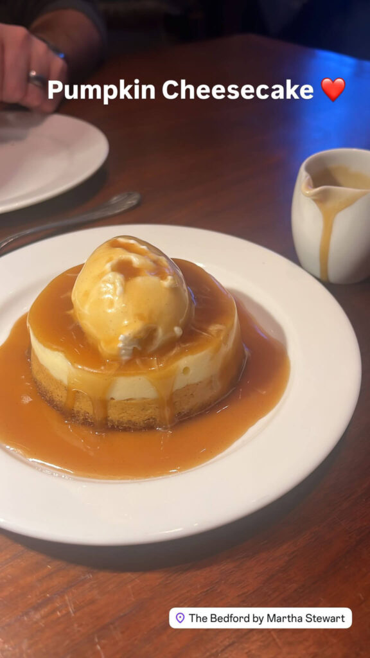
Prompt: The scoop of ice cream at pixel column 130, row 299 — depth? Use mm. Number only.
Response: 363

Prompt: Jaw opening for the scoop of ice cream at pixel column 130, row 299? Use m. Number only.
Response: 0.055

